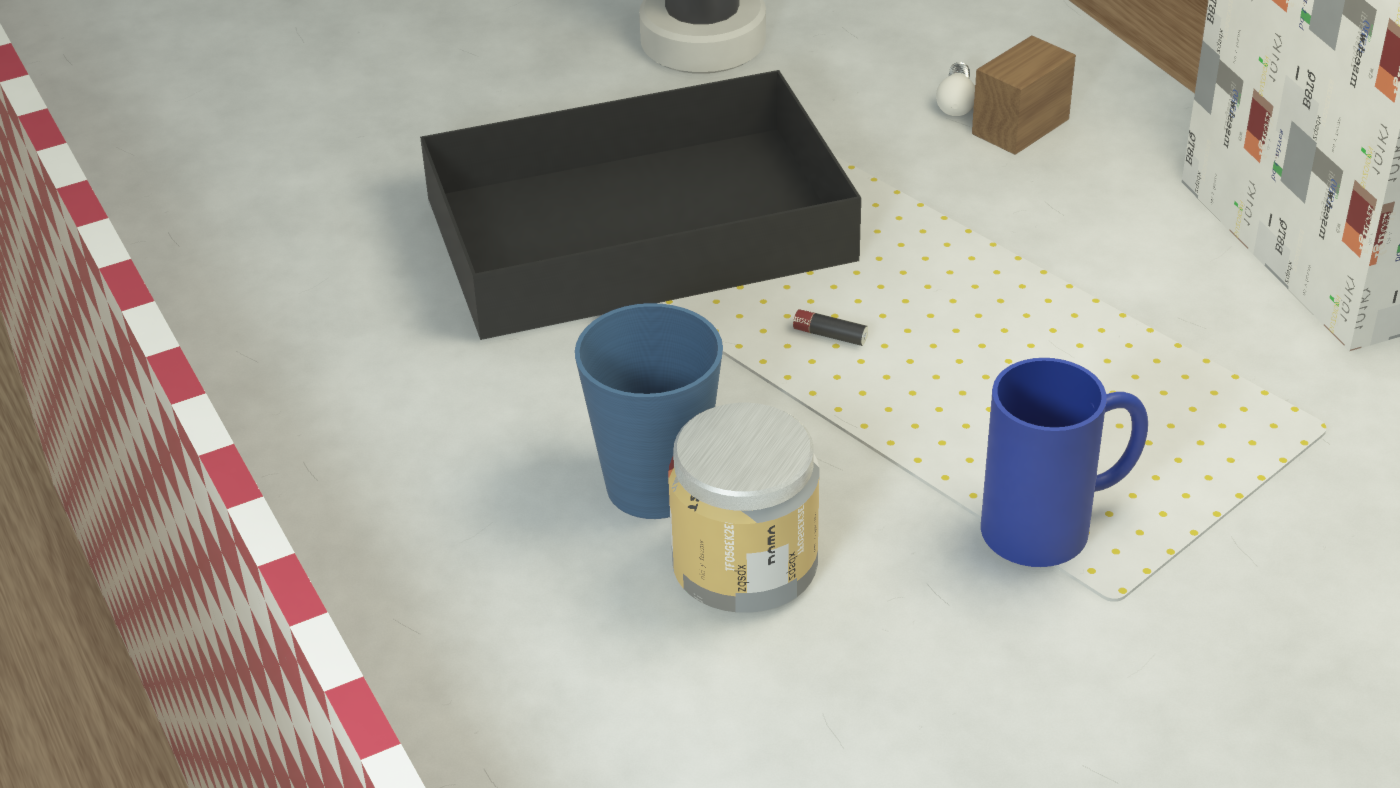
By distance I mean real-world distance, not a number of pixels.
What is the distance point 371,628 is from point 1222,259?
666 millimetres

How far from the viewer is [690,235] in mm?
1456

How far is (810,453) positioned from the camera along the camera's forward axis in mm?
1219

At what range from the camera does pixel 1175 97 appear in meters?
1.675

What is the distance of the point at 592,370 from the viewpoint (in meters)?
1.302

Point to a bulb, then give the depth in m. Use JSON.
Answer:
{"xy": [956, 91], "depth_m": 1.640}

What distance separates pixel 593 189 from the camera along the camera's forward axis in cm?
158.7

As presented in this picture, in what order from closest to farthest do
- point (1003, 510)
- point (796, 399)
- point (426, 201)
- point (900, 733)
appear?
point (900, 733)
point (1003, 510)
point (796, 399)
point (426, 201)

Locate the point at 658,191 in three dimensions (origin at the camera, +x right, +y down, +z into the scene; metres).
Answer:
(-0.031, -0.151, 1.583)

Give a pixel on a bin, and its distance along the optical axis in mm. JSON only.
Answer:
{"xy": [636, 196], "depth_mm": 1579}

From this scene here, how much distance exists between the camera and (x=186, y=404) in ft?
3.867

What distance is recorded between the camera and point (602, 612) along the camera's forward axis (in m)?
1.262

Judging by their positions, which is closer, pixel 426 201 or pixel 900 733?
pixel 900 733

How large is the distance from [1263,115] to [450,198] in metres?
0.590

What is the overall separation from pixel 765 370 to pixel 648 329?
0.137 meters

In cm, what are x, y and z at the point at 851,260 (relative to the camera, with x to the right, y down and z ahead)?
(10.8, -9.5, 151.4)

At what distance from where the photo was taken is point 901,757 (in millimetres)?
1173

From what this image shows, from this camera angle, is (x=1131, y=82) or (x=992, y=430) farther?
(x=1131, y=82)

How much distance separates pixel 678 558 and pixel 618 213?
38.6 cm
